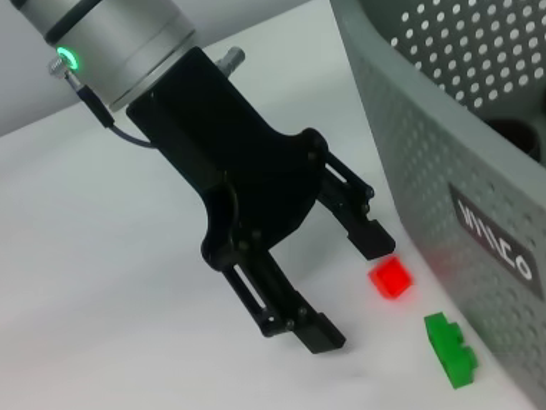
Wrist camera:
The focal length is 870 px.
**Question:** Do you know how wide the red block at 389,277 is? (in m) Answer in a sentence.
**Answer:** A grasp on the red block at 389,277 requires a jaw opening of about 0.018 metres.

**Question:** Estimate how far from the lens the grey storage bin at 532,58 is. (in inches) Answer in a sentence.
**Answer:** The z-distance from the camera to the grey storage bin at 532,58 is 19.6 inches.

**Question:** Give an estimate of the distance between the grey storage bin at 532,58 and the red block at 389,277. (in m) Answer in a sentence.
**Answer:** distance from the grey storage bin at 532,58 to the red block at 389,277 is roughly 0.155 metres

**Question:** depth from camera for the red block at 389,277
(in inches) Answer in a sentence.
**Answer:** The red block at 389,277 sits 17.6 inches from the camera.

